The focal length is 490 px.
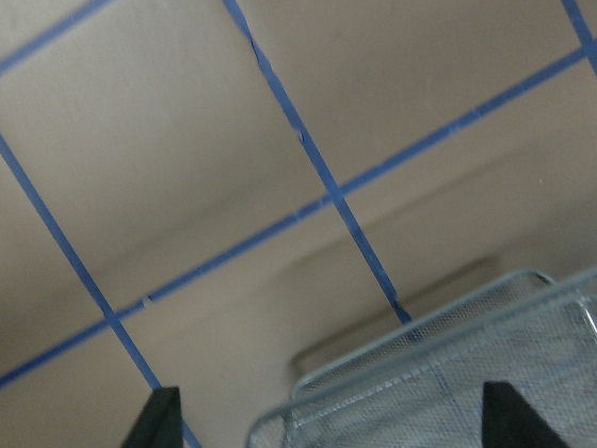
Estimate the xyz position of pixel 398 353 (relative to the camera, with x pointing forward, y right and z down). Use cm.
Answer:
(44.3, 8.9, 11.6)

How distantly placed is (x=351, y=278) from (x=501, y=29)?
0.243 metres

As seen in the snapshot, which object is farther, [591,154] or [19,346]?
[19,346]

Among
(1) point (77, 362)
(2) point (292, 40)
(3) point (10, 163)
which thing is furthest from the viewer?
(1) point (77, 362)

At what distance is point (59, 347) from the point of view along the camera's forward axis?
473mm

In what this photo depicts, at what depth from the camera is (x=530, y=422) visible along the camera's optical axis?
0.398ft

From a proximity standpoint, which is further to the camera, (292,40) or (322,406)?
(322,406)

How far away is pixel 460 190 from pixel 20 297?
0.416m

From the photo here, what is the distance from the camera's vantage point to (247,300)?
453 millimetres

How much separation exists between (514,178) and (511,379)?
0.177 meters

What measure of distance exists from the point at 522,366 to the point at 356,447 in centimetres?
16.6

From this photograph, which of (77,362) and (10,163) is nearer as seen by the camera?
(10,163)

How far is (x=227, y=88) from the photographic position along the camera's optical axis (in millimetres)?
419

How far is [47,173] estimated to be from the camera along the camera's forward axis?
44.2cm

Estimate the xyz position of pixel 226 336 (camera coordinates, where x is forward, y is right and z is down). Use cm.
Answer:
(46.1, -6.7, 10.5)

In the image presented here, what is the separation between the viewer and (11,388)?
0.484m

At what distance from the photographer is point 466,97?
0.409 meters

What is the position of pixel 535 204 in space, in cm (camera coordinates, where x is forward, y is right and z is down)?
(42.2, 20.3, -1.7)

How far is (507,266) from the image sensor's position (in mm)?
433

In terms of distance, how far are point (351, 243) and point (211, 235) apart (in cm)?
12.5

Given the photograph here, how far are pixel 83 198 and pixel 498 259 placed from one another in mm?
373

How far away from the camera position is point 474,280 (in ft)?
1.435

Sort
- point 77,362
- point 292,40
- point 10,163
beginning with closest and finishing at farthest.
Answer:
point 292,40 → point 10,163 → point 77,362
